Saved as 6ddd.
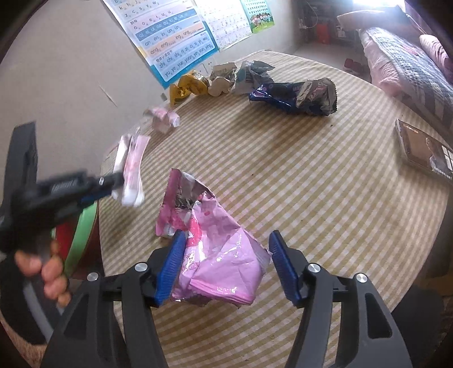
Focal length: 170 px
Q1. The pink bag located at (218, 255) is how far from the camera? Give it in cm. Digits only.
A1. 10.0

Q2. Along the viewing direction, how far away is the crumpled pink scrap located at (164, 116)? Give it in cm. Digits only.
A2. 26.3

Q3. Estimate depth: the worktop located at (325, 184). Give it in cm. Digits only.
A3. 14.8

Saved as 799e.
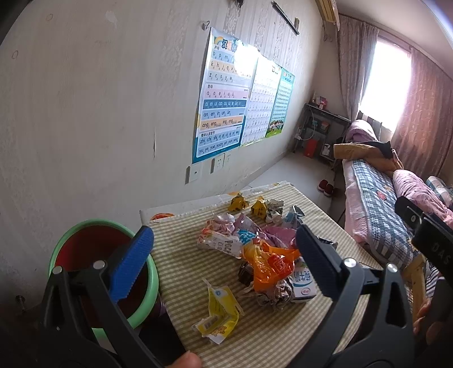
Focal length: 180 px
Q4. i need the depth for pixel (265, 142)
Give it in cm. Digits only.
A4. 139.5

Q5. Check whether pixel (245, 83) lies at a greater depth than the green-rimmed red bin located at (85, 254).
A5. yes

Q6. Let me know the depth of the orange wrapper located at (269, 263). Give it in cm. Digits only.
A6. 26.2

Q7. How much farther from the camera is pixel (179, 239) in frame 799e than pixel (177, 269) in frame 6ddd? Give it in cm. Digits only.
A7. 27.3

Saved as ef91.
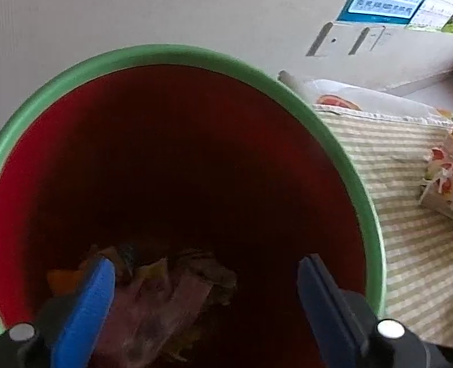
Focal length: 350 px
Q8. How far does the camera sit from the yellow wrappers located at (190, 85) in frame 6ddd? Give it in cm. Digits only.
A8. 27.3

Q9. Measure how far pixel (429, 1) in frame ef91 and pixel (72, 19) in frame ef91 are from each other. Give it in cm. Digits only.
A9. 96.6

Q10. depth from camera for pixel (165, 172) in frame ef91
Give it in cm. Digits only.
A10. 31.2

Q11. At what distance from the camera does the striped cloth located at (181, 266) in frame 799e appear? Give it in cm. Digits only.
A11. 31.2

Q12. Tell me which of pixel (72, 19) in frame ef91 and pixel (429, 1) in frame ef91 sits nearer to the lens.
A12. pixel (72, 19) in frame ef91

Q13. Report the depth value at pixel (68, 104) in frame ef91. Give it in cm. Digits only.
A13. 20.2

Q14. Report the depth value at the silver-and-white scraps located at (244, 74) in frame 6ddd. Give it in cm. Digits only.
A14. 24.8

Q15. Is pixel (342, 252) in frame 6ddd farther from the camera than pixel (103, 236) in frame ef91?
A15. no

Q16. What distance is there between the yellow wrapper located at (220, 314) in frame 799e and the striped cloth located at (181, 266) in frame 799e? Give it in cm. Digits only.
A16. 12.9

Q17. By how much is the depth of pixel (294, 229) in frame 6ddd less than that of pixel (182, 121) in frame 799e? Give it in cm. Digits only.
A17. 46.6

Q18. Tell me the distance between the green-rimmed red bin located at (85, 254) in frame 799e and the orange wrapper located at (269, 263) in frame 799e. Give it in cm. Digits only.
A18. 41.6

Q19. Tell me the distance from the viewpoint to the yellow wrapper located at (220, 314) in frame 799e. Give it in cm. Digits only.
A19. 22.0

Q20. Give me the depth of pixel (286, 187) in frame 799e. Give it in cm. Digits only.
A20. 63.1

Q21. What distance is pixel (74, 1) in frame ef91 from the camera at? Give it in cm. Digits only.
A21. 30.3

